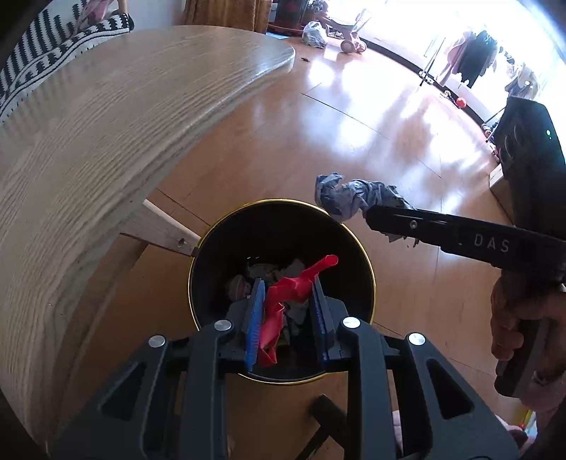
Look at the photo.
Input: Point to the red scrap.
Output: (290, 288)
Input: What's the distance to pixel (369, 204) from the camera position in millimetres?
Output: 141
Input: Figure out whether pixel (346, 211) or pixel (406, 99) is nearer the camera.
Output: pixel (346, 211)
